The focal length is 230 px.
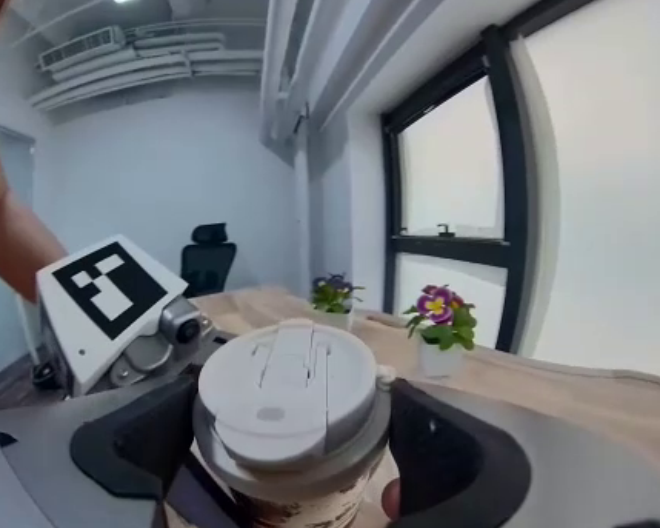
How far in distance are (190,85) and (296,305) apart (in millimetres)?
2773

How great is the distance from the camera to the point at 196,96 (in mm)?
1941

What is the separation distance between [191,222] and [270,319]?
201.3cm

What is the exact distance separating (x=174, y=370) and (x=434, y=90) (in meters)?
1.48

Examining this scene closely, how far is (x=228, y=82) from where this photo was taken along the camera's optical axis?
2024 millimetres

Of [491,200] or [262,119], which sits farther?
[262,119]

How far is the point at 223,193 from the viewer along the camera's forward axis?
2.18 meters

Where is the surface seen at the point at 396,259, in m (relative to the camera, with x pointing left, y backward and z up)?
(-0.458, -1.611, 0.032)

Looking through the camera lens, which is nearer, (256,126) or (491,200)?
(491,200)

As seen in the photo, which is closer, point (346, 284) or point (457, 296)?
point (457, 296)

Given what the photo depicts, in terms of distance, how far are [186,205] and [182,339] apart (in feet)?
8.13

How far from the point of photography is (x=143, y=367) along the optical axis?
0.294ft

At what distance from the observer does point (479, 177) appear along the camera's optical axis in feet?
3.13

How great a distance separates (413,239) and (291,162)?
1.62 m

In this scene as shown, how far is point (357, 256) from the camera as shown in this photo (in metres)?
1.57

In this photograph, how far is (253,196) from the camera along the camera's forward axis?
2282 mm

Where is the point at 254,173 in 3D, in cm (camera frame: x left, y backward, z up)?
(76.7, -225.5, 96.4)

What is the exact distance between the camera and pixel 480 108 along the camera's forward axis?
847mm

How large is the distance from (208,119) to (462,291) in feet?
8.89

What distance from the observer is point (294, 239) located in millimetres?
2478

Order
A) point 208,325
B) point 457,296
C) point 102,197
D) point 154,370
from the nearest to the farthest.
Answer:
point 154,370 → point 208,325 → point 457,296 → point 102,197

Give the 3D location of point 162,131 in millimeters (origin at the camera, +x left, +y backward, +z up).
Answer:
(1729, -1881, 1451)

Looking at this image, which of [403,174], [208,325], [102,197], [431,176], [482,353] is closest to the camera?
[208,325]
